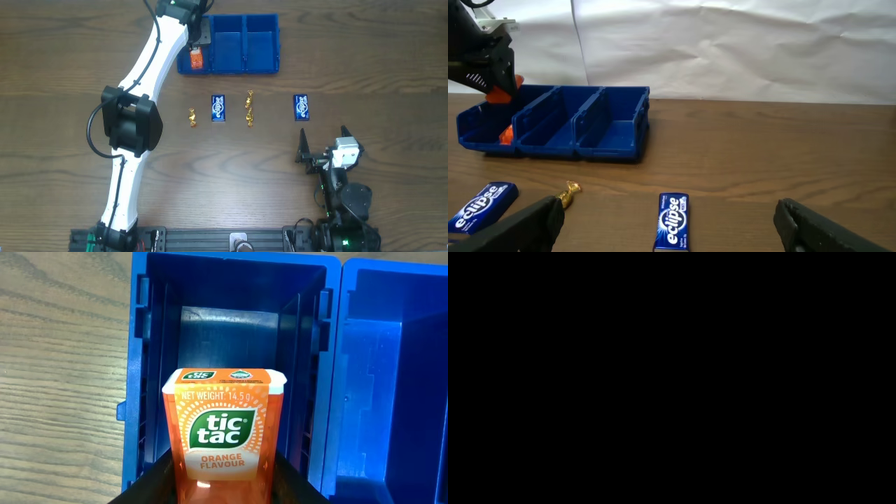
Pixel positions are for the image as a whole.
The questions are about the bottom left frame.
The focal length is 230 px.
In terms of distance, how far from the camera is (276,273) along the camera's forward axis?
116 mm

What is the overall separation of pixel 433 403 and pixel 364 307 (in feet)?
0.259

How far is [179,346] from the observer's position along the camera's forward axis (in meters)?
0.185

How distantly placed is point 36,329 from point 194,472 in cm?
20.4

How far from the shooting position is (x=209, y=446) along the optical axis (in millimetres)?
74

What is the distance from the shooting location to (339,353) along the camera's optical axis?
0.105 m

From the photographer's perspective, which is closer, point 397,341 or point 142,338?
point 142,338

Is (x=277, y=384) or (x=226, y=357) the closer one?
(x=277, y=384)

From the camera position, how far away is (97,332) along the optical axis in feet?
0.633

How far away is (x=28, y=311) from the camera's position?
19.3cm

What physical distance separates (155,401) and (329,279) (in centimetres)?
11.2

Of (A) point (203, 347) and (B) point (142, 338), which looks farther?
(A) point (203, 347)

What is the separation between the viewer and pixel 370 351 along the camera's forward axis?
7.22 inches

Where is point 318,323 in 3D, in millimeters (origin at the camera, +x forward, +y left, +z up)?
(112, -50, 28)

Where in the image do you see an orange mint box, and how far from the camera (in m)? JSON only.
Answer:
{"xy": [224, 430], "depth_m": 0.072}

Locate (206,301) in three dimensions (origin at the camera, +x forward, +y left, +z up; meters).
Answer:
(0.170, 0.009, 0.057)

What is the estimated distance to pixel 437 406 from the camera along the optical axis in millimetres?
149

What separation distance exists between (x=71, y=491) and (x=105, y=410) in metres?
0.079
